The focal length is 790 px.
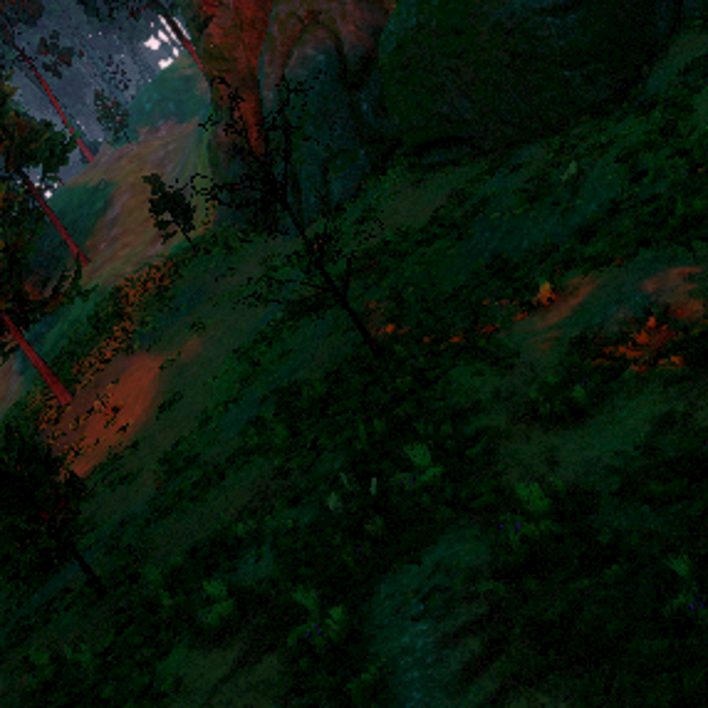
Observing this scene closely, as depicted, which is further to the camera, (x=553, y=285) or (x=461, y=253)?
(x=461, y=253)

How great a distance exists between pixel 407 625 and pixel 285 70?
24.2 metres

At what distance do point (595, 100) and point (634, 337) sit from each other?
32.8ft

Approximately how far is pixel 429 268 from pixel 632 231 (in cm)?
422

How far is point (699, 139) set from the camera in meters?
13.5

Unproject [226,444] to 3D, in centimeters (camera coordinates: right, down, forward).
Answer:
(-264, 186, 1580)

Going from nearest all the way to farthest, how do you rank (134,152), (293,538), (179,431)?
(293,538), (179,431), (134,152)

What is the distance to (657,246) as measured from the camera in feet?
39.9

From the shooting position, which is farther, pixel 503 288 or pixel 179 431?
pixel 179 431

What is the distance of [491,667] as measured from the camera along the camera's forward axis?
6096mm

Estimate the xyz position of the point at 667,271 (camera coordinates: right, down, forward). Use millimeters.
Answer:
(4051, -1076, 11327)

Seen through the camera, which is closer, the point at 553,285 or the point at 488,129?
the point at 553,285

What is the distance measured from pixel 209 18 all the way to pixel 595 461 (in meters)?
29.7

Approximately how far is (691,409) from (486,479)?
6.73 ft

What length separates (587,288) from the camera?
12077mm

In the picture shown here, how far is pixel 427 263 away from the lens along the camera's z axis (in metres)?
16.3

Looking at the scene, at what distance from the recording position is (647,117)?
1536 centimetres

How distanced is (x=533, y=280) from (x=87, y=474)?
14.2 metres

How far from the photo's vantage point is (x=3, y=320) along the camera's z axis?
25.6 meters

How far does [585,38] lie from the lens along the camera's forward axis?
18179mm

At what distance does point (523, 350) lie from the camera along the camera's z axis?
1142 cm

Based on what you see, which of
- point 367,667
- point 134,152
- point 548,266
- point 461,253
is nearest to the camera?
point 367,667

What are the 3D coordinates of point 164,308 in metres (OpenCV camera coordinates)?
(-7.04, -1.64, 28.39)
